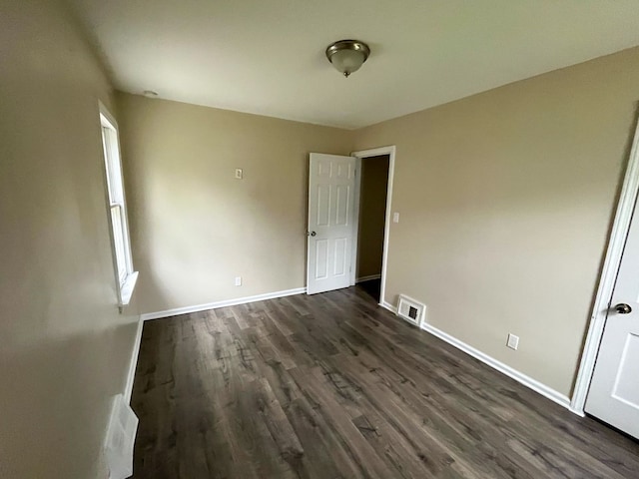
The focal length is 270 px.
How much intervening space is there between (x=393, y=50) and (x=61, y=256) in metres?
2.05

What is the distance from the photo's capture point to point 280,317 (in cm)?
326

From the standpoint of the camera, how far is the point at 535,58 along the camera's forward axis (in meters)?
1.79

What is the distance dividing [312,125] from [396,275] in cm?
230

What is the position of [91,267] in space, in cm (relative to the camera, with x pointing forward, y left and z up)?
(141, 118, -15)

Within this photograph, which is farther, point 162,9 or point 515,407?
point 515,407

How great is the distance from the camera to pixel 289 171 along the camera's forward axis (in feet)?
11.9

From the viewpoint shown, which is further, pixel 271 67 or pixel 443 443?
pixel 271 67

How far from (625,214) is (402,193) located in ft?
6.06

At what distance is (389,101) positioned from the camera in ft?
8.84

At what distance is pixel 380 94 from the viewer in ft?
8.23

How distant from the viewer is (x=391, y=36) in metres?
1.58

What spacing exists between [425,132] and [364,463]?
2913 millimetres

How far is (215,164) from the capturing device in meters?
3.15

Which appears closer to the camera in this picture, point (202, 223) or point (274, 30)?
point (274, 30)

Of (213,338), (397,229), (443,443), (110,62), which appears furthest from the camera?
(397,229)

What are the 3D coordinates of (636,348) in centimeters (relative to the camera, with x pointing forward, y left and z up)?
(171, -198, -68)

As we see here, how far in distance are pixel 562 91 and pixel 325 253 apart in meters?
2.94

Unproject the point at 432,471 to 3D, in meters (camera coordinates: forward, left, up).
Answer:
(1.52, -0.63, -1.29)

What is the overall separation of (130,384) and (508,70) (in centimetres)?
363

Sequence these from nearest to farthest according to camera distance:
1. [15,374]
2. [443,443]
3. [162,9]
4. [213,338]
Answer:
[15,374] → [162,9] → [443,443] → [213,338]

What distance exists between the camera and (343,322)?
3191mm

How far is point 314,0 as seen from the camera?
129cm
